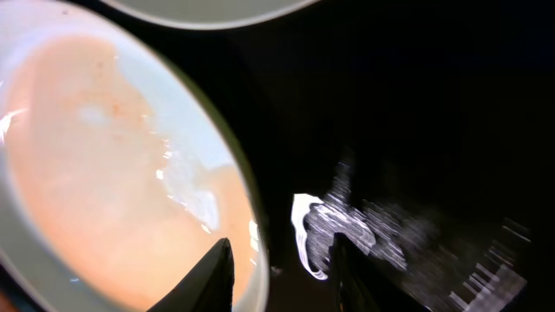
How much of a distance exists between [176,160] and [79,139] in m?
0.059

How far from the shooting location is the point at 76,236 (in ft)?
0.559

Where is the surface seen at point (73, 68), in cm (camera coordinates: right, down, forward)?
(-9.2, -4.0, 12.7)

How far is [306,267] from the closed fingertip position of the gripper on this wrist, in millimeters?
36

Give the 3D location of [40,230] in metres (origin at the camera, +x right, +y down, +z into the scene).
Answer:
(-0.152, 0.049, 0.181)

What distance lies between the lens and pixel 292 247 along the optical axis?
123 millimetres

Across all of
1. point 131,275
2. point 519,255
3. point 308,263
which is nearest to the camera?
point 519,255

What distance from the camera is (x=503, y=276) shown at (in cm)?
9.6

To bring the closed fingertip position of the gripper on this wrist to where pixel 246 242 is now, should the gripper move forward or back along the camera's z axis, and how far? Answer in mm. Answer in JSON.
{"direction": "forward", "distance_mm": 32}

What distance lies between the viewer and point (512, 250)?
9.2cm

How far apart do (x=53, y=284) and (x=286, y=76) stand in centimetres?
20.8

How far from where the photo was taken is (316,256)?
121 millimetres

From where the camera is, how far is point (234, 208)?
4.87 inches

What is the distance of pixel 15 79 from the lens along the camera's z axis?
5.57 inches

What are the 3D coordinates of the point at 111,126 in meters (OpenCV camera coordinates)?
(-0.077, -0.013, 0.132)

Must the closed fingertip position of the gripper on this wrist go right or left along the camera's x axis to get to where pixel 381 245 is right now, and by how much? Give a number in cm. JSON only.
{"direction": "right", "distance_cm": 4.1}

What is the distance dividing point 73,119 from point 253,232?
0.347 ft

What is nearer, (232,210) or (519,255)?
(519,255)

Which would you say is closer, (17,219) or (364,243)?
(364,243)

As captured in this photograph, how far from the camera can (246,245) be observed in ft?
0.419

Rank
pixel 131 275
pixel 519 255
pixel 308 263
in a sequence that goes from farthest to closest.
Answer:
pixel 131 275
pixel 308 263
pixel 519 255

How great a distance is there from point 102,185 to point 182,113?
0.070 m

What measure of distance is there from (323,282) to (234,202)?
0.174 ft

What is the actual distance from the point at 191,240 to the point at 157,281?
0.140 ft

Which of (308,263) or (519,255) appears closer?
(519,255)

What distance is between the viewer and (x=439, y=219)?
3.82 inches

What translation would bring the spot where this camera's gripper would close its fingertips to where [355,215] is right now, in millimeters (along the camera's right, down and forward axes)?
(31, -12, 13)
